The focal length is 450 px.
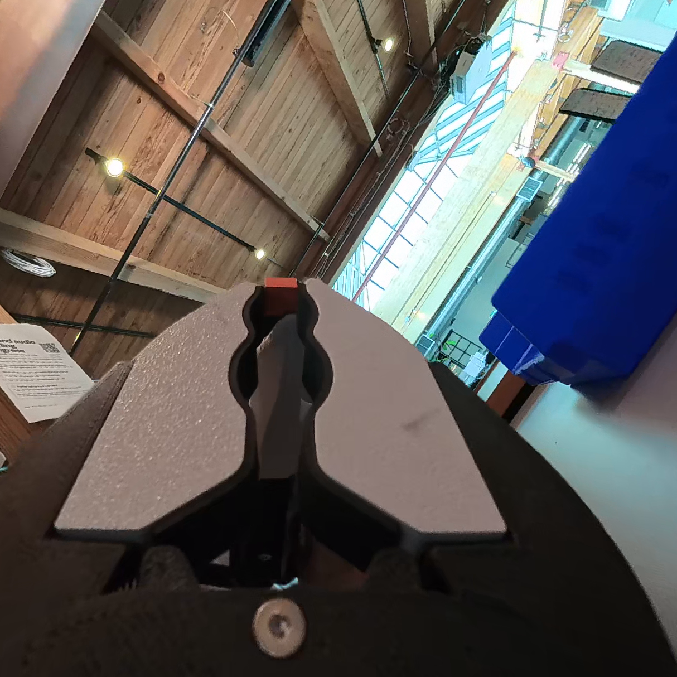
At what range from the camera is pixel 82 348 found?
3.598 m

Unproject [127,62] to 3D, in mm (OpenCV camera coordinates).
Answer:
(-1292, -1665, 2436)

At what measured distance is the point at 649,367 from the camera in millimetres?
324

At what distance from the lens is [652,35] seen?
5.300 metres

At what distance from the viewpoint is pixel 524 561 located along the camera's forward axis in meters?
0.066

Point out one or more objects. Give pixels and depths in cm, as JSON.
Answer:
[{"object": "small red block", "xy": [279, 296], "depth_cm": 13.0}]

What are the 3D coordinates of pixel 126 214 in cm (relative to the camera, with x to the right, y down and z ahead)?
(-167.4, -96.4, 319.9)

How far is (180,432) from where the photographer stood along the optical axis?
76mm

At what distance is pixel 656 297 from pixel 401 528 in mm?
353

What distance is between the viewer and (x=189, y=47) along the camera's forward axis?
286.2 cm

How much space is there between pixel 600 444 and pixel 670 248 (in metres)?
0.151

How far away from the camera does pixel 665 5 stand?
5174 millimetres

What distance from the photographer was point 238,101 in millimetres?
3526
